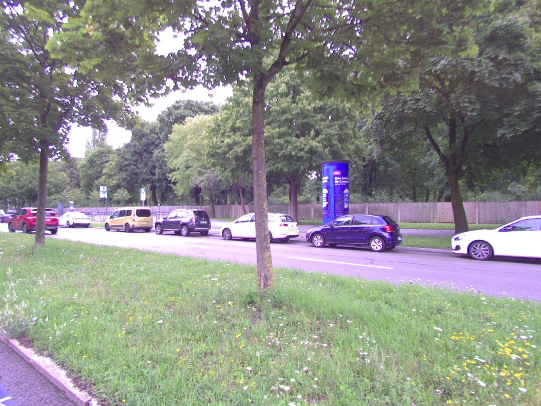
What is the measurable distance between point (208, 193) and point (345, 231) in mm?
29383

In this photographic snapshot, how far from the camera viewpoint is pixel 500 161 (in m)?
19.4

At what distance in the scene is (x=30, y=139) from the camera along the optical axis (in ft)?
28.6

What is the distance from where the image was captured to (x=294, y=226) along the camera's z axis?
16744mm

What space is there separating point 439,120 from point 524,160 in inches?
357

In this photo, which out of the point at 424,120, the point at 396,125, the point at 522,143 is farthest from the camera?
the point at 522,143

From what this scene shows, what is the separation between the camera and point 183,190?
40710 mm

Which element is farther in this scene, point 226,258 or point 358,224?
point 358,224

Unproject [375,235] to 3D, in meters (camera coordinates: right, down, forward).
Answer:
(4.07, 1.23, 13.54)

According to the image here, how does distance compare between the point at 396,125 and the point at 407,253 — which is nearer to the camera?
the point at 407,253

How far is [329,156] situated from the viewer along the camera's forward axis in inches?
861

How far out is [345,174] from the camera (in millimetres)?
17842

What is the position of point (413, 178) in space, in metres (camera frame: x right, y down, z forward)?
(21.25, -3.52, 52.15)

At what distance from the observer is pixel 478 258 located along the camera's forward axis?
11.6 metres

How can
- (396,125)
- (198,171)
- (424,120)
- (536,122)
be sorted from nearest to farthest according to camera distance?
1. (536,122)
2. (424,120)
3. (396,125)
4. (198,171)

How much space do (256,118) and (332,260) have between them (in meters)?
6.85

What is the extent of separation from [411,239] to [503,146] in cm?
842

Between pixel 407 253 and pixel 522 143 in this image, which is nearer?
pixel 407 253

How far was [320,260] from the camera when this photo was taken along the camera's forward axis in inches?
398

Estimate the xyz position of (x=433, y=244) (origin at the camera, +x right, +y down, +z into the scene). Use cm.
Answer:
(673, 168, 1456)

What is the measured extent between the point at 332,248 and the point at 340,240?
0.80 metres

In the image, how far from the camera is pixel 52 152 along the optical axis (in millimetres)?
9130

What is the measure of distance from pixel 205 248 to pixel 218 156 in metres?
11.8
